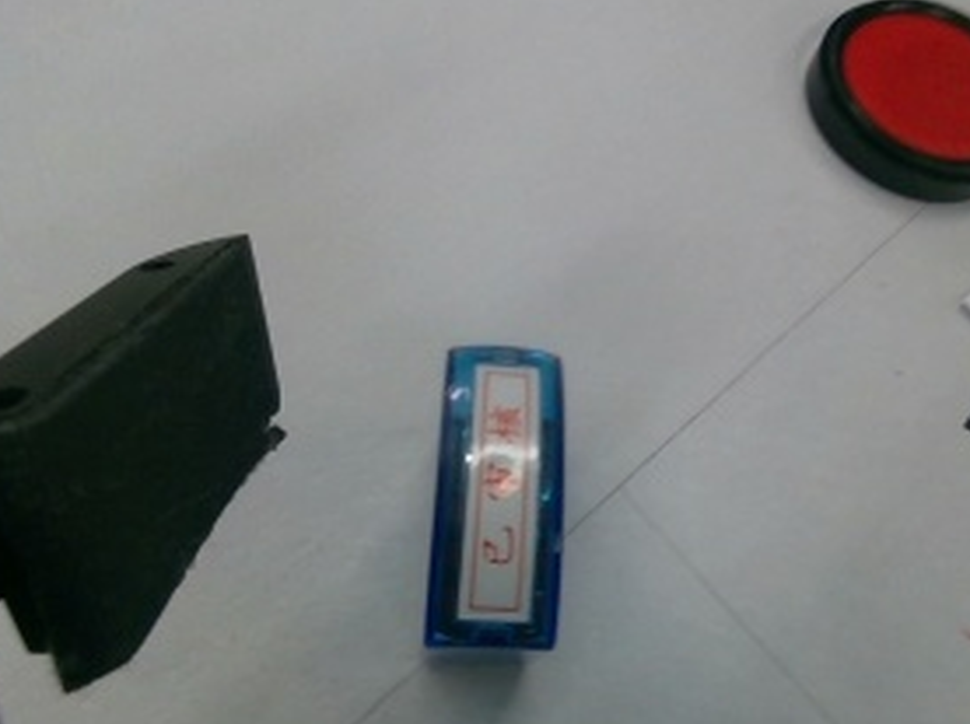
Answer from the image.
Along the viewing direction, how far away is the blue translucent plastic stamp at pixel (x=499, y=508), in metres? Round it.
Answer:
0.11
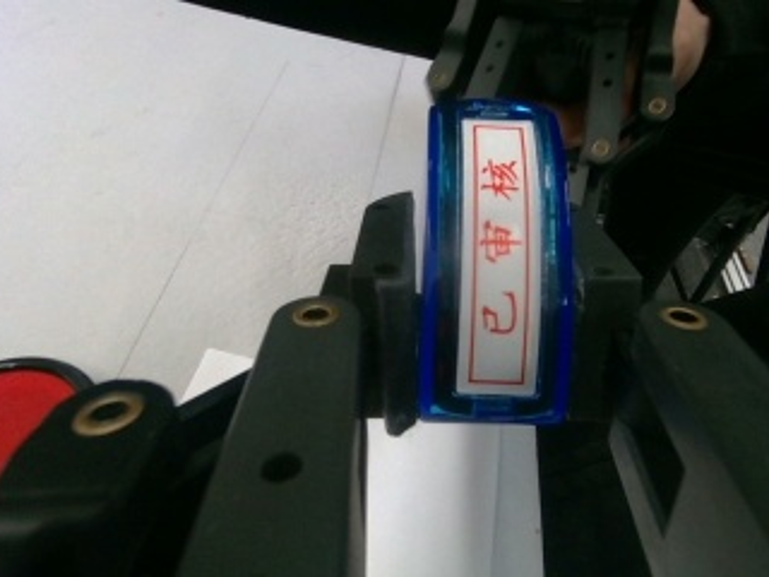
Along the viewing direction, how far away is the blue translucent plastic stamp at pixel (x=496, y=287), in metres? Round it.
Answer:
0.09
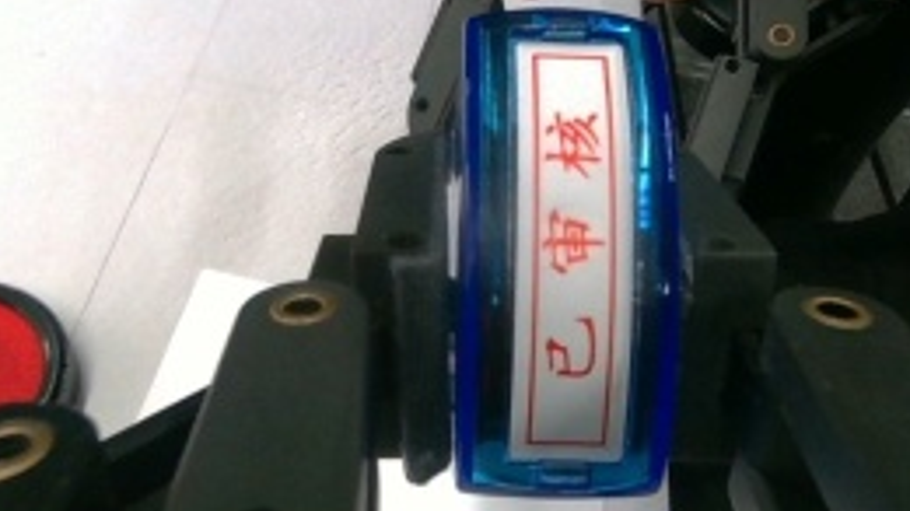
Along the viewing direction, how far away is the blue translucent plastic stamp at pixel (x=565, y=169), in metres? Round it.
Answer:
0.09
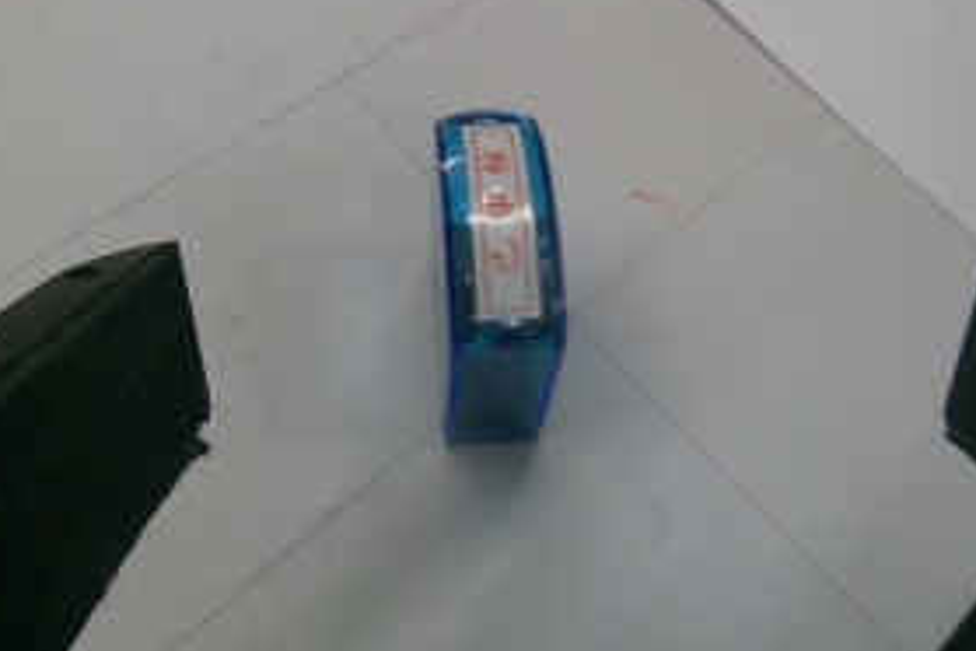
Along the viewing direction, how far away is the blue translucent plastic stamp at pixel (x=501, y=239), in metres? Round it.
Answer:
0.12
